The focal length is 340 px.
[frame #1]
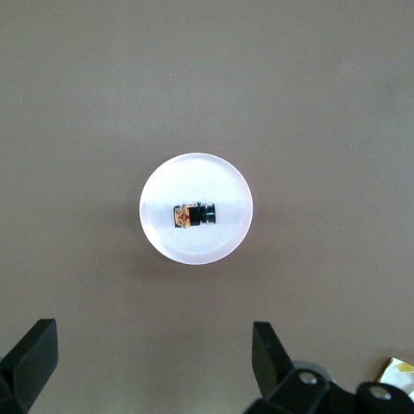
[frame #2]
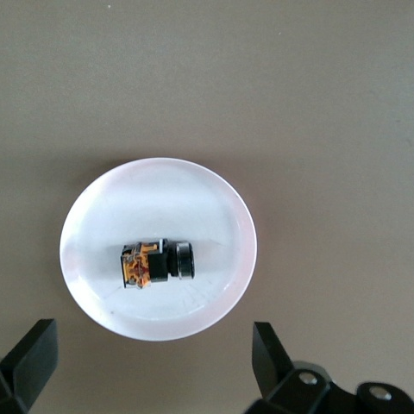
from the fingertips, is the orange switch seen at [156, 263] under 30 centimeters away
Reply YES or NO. YES.
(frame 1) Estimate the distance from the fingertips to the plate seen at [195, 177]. 40.6 centimeters.
